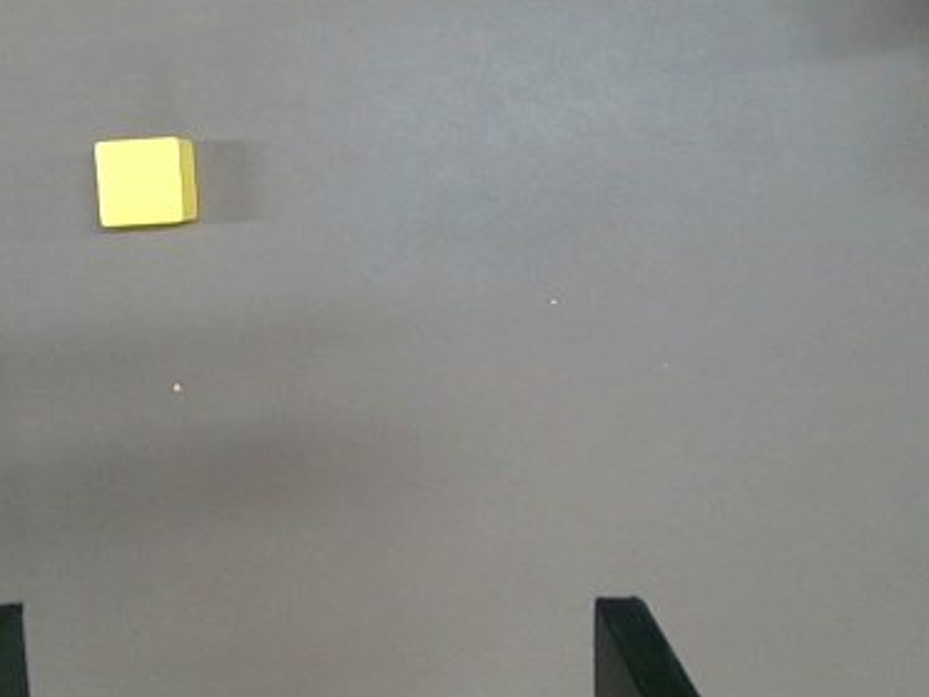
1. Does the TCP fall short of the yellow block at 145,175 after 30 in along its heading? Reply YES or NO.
NO
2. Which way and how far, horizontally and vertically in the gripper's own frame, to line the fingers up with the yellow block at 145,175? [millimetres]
118 mm to the left, then 67 mm up.
